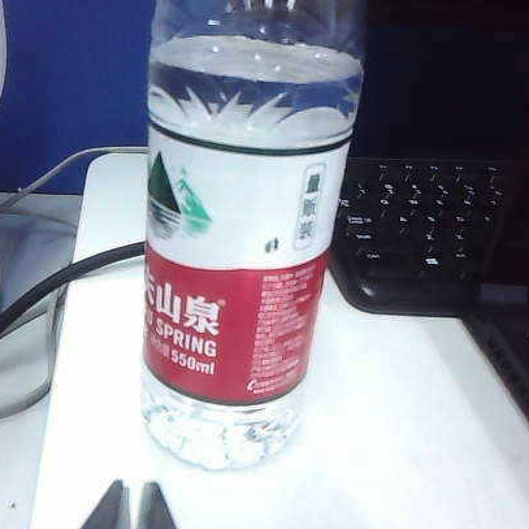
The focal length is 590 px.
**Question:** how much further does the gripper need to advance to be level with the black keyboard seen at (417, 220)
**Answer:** 26.8 centimetres.

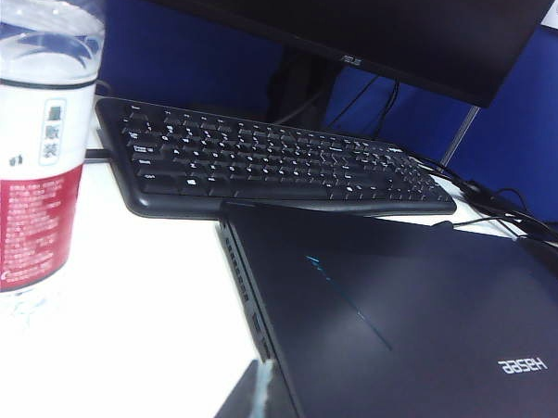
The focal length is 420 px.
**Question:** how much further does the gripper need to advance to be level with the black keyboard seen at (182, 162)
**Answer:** 26.8 centimetres.

